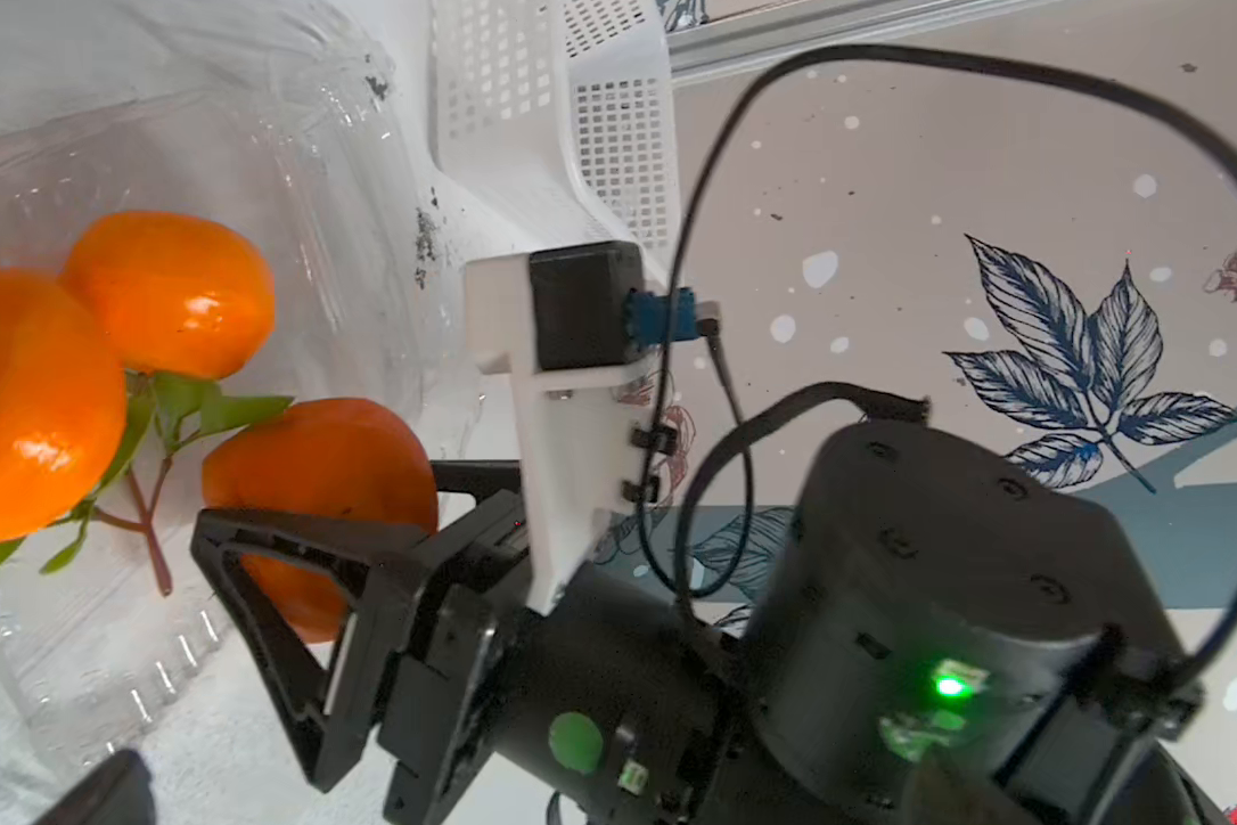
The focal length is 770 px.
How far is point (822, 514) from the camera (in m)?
0.152
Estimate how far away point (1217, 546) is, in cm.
56.4
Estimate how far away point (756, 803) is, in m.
0.183
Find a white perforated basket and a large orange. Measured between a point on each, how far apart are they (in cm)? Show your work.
White perforated basket: at (548, 38), depth ~ 44.1 cm
Large orange: at (177, 285), depth ~ 22.1 cm
Offset in the image plane ~ 18.7 cm
Depth offset = 44.1 - 22.1 = 22.0 cm
Total distance = sqrt(offset in the image plane**2 + depth offset**2) = sqrt(18.7**2 + 22.0**2) = 28.9 cm
